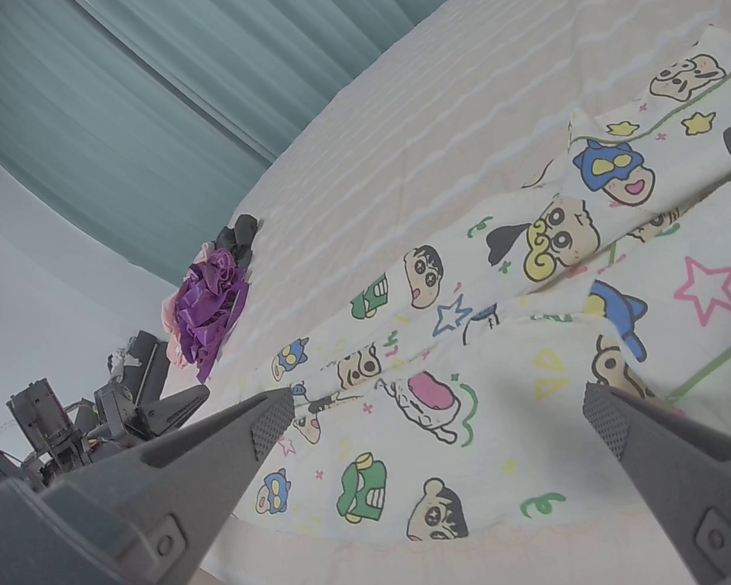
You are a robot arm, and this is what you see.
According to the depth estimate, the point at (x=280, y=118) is 5 feet from the camera.
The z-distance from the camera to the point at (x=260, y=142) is 5 feet.
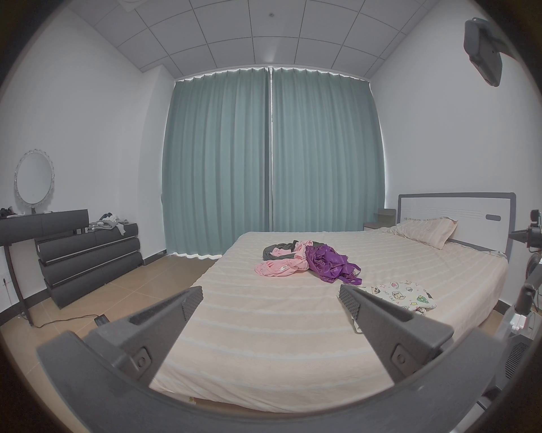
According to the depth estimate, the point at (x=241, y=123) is 6 feet from the camera.
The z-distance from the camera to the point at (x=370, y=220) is 6 feet.
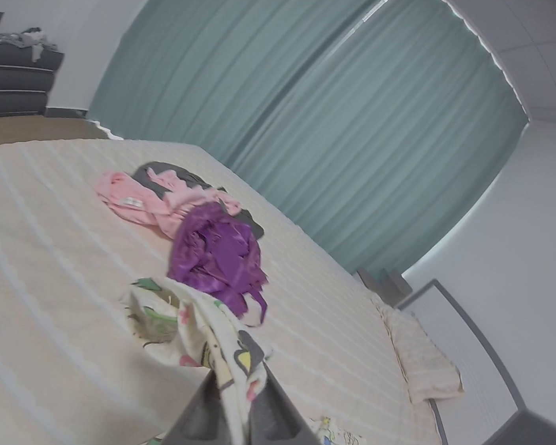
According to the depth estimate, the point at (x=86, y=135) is 4 feet from the camera.
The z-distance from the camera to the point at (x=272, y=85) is 4 feet.
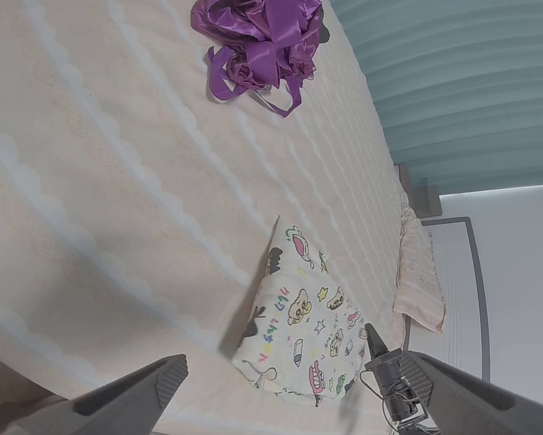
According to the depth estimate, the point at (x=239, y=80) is 1 foot from the camera.
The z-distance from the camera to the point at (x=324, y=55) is 2 feet.
